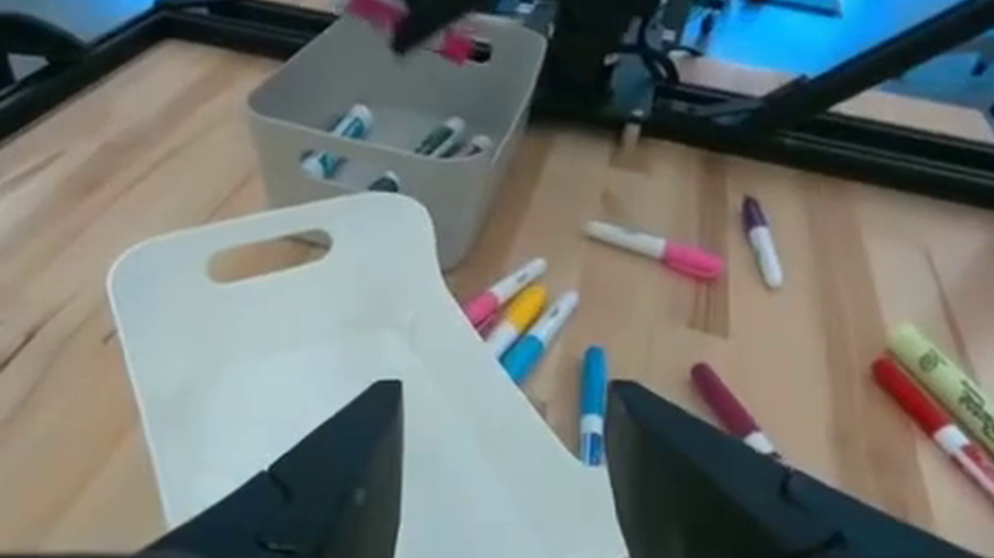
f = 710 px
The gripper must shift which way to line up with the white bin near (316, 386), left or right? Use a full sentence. Compared with the jaws, the white bin near (316, 386) is off to the left.
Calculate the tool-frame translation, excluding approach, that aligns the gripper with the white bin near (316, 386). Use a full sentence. Move the gripper 7.3 centimetres to the left and 10.4 centimetres down.
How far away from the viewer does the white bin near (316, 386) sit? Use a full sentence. The distance between the lens and the white bin near (316, 386) is 34.4 centimetres.
